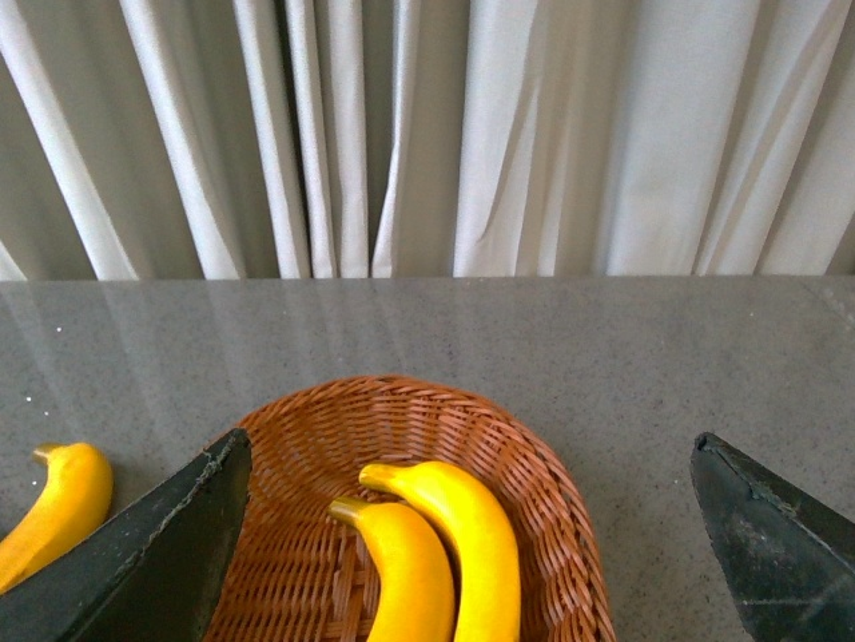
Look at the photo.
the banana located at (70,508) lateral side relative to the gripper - left
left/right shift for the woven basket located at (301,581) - 3.3 inches left
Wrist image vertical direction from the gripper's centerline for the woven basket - down
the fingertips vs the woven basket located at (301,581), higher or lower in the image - higher
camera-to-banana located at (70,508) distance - 13.2 inches
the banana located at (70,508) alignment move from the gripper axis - 9.3 inches left, then 7.8 inches down
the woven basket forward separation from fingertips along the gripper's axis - 4.6 inches
